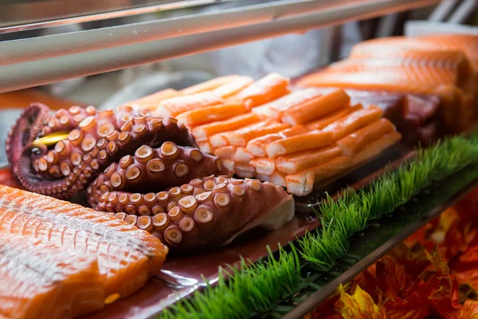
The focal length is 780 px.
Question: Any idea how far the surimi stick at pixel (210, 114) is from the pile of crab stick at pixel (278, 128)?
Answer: roughly 6.5 centimetres

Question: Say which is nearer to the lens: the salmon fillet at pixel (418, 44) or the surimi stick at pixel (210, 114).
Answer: the surimi stick

